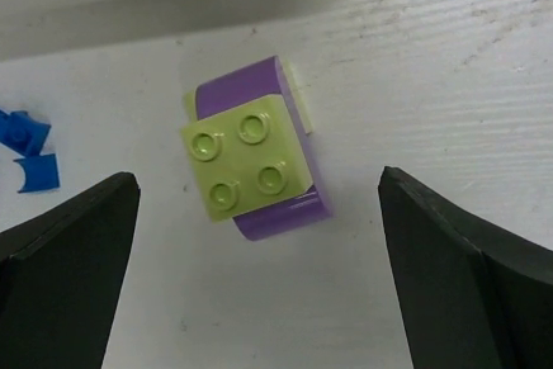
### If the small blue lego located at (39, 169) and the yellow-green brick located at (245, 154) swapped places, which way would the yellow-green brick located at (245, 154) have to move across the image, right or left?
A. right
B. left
B

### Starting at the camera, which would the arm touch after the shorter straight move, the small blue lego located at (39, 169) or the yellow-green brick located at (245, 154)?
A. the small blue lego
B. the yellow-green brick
B

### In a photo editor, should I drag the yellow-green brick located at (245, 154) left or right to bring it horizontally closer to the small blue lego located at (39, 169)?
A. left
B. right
A

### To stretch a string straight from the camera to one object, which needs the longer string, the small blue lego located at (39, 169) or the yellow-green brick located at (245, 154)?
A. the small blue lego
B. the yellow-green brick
A

